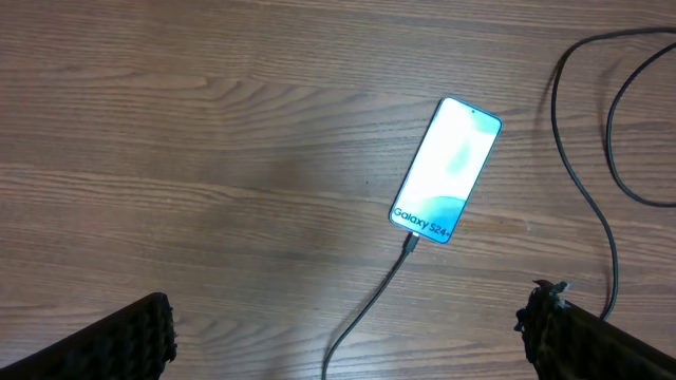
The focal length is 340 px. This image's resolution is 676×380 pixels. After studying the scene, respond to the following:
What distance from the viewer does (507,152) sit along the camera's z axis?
1.309 feet

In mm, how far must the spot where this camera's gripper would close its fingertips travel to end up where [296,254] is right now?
316

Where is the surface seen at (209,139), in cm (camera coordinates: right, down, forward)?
(-15.0, -5.9, 39.7)

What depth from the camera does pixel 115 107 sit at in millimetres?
395

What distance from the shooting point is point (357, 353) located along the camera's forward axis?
1.352ft

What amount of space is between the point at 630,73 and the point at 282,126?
0.408 meters

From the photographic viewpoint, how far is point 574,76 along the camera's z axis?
394 mm

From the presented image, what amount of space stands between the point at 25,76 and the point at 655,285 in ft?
2.564

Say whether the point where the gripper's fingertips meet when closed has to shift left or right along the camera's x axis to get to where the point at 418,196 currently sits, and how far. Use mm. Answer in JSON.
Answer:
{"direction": "right", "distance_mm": 92}

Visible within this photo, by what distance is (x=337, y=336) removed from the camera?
411 millimetres

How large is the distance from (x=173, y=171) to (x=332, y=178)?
185 millimetres

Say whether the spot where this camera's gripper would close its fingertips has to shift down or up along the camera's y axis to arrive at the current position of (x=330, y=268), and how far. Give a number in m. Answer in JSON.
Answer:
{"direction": "down", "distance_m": 0.058}

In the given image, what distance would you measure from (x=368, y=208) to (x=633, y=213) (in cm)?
31.5

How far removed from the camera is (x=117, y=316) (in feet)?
0.247

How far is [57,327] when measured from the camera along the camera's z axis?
409 millimetres

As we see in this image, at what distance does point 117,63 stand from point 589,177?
567mm

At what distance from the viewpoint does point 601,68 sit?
0.394 meters

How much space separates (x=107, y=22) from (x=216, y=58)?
13.2 centimetres

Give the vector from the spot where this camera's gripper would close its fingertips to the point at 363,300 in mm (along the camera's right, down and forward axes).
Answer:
(31, 97, 313)

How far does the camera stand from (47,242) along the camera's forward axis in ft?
1.324

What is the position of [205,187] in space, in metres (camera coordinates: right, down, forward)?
(-0.156, -0.004, 0.400)

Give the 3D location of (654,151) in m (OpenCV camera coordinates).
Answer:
(0.370, -0.046, 0.399)
